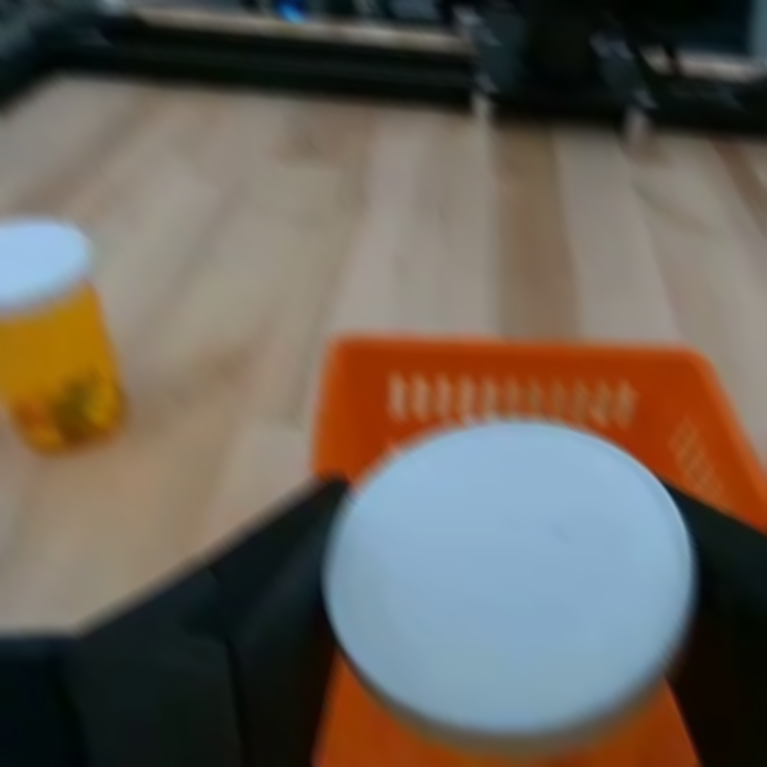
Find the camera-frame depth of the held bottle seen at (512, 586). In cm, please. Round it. 8cm
